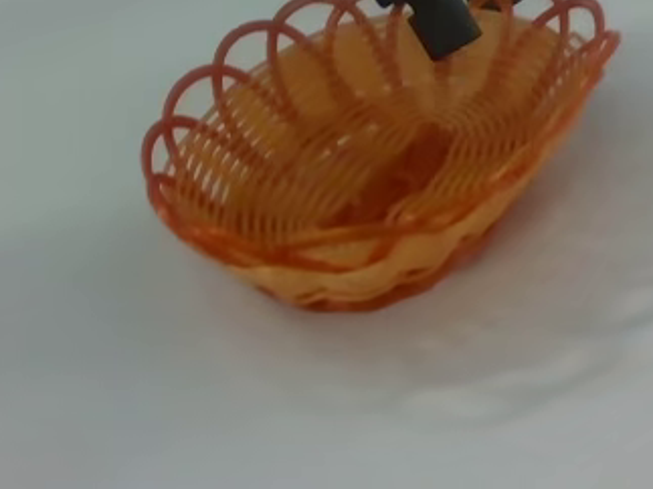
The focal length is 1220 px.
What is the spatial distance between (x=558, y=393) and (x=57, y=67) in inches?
11.02

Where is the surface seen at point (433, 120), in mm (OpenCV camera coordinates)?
(35, -41, 403)

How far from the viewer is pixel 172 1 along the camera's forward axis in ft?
1.826

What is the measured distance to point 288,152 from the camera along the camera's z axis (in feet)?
1.279

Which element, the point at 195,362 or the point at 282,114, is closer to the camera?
the point at 195,362

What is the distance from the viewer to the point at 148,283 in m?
0.373

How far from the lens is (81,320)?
36.1 cm

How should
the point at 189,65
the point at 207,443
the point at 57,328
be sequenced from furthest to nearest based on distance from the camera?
1. the point at 189,65
2. the point at 57,328
3. the point at 207,443

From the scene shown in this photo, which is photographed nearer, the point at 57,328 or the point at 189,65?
the point at 57,328

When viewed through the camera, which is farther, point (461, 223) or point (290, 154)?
point (290, 154)

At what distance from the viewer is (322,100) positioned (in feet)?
1.314

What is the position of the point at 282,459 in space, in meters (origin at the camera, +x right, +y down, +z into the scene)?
(-0.011, 0.053, 0.306)

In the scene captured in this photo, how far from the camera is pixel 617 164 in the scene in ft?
1.328

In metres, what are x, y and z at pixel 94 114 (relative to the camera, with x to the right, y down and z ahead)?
(-0.090, -0.050, 0.469)

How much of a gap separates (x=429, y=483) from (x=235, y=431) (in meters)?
0.053

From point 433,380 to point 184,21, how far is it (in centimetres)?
26.6

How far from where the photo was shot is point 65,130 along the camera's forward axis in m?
0.460

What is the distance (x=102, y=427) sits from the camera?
12.66 inches

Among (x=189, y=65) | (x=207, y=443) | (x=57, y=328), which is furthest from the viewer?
(x=189, y=65)

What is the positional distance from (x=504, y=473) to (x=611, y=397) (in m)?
0.038

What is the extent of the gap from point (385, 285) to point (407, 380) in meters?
0.031

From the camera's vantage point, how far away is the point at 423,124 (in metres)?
0.403

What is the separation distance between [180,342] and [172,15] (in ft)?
0.776
